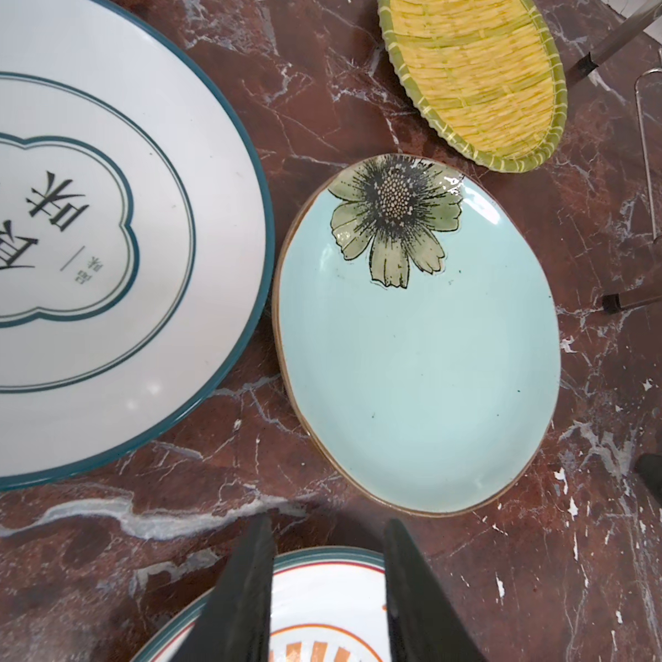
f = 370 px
Relative to the gripper's fingertips, the ringed white plate at x=25, y=229 is positioned 5.2 inches left, 2.1 inches up and 4.0 inches forward.
